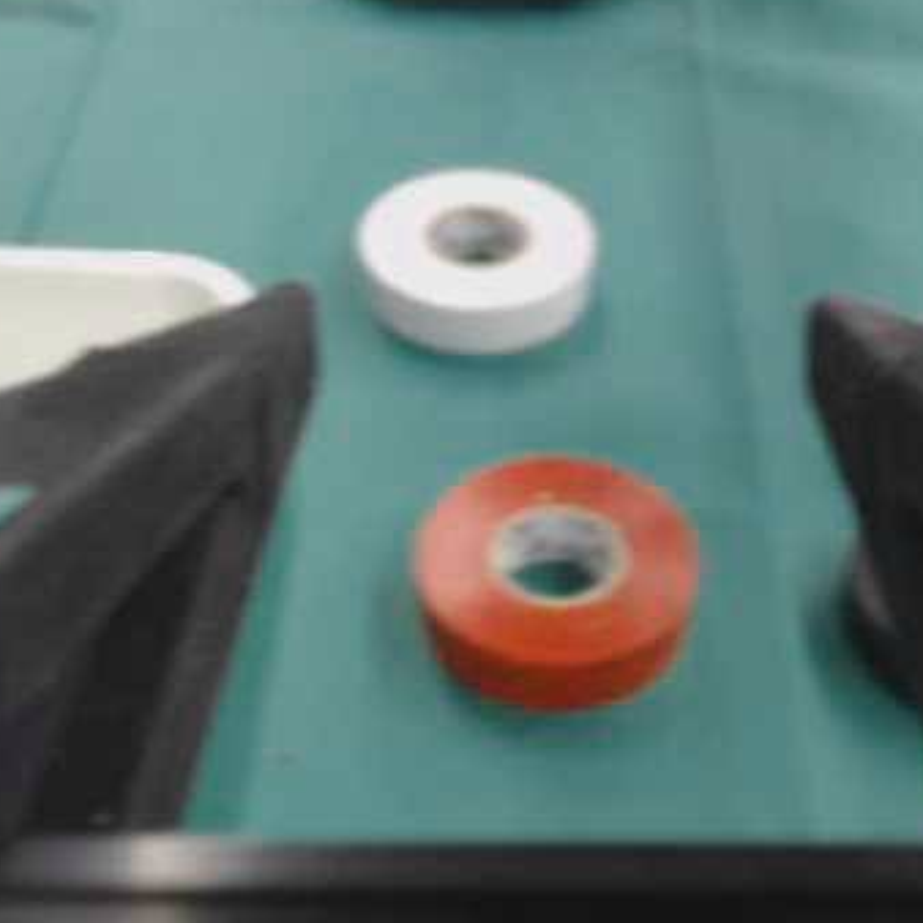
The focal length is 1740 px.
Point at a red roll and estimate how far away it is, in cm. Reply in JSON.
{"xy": [558, 566], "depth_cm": 48.3}
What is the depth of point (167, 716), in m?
0.13
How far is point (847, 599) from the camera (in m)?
0.47
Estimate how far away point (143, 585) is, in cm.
14.0
